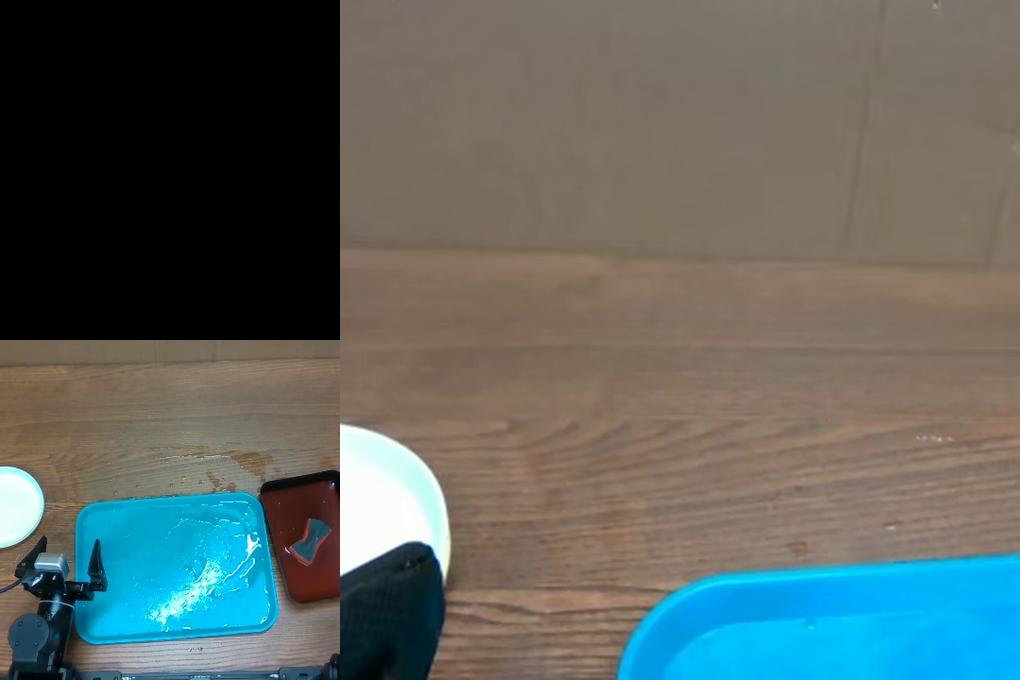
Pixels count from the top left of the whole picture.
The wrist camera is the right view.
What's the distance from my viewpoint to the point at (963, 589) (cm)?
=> ~28.1 centimeters
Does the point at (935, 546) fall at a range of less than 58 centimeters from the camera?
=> yep
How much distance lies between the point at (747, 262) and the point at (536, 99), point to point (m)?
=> ~0.228 meters
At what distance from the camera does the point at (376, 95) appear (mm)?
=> ~577 millimeters
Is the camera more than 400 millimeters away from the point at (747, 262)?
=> yep
